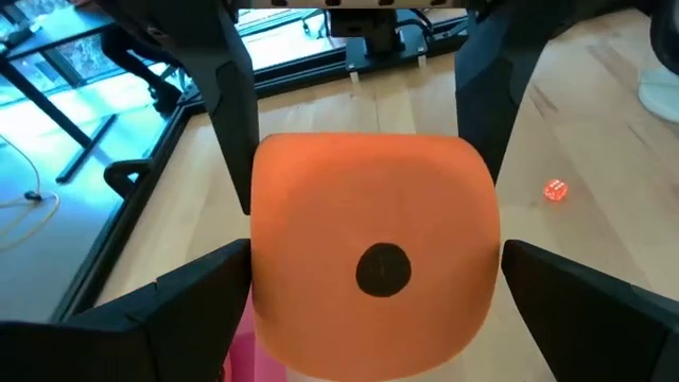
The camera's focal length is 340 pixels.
- Depth reading at the spot at (70, 309)?
- 39.0cm
- Depth reading at the spot at (266, 160)?
- 10.2cm
- Depth reading at the spot at (380, 362)?
- 10.9cm
